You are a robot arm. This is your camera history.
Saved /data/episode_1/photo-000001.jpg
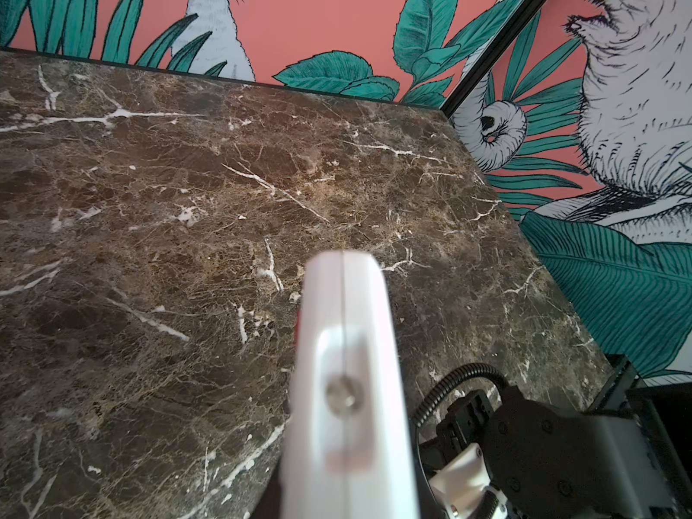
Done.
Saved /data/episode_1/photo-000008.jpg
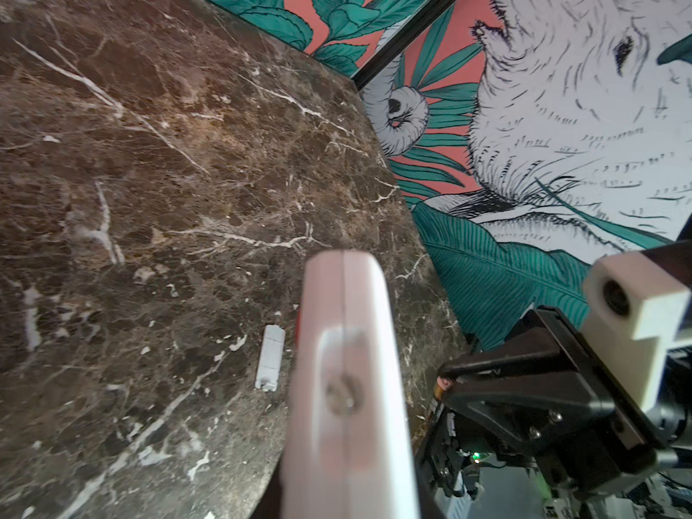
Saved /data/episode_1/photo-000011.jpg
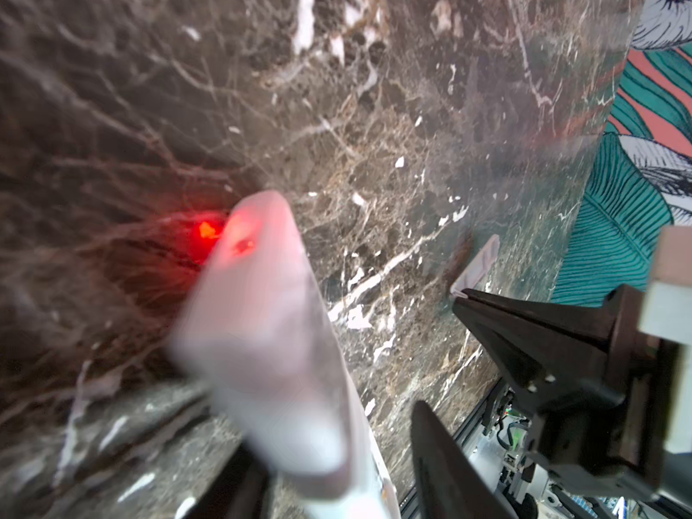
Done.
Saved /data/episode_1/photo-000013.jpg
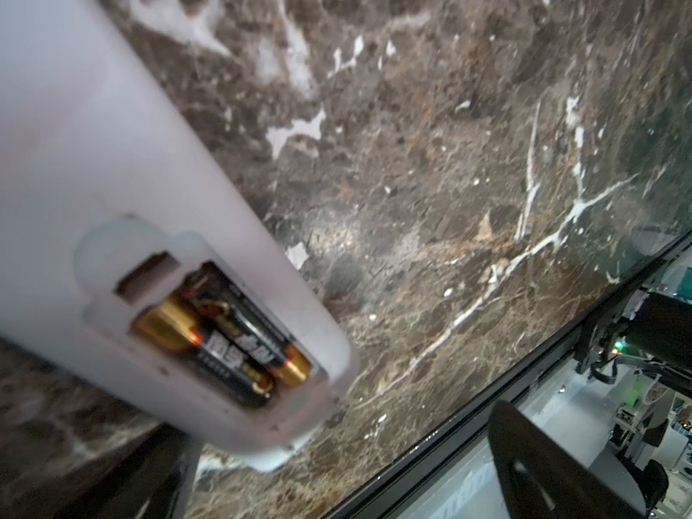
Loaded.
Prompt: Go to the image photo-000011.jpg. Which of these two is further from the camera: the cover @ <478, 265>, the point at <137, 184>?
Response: The cover @ <478, 265> is deeper.

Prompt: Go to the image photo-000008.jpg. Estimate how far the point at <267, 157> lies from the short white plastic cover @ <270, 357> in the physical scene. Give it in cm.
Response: 25.6cm or so.

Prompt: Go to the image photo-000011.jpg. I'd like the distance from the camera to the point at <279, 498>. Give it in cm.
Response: It's 13.6cm away.

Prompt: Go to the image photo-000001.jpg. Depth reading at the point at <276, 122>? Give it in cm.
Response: It's 49.6cm away.

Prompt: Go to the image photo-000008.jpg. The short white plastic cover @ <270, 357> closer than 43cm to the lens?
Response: yes

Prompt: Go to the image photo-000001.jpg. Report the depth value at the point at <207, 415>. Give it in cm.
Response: About 27.8cm from the camera.

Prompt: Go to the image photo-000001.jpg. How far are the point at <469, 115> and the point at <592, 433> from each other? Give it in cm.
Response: About 86.3cm.

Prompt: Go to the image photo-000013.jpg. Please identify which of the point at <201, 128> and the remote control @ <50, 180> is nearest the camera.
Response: The nearer one is the remote control @ <50, 180>.

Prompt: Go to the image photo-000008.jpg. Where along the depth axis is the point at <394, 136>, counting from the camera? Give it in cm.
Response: It's roughly 80.8cm from the lens.

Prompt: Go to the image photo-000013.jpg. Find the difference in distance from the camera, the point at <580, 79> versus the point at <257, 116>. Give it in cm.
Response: by 7.6cm

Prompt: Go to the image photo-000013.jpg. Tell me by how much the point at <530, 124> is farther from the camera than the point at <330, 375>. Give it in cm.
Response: by 5.0cm

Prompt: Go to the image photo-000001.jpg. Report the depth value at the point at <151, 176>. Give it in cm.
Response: The depth is 35.4cm.

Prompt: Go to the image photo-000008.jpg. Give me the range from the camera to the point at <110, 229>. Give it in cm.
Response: Roughly 24.1cm.

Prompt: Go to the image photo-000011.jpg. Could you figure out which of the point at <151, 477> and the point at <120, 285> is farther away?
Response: That's the point at <151, 477>.

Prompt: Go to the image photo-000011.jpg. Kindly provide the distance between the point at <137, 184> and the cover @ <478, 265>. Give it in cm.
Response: About 23.2cm.

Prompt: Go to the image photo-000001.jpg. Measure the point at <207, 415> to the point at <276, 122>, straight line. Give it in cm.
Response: It's about 42.0cm.

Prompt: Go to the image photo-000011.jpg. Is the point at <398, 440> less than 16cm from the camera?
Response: no

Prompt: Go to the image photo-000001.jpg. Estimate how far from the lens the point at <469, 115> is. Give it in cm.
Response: Estimated at 83.6cm.

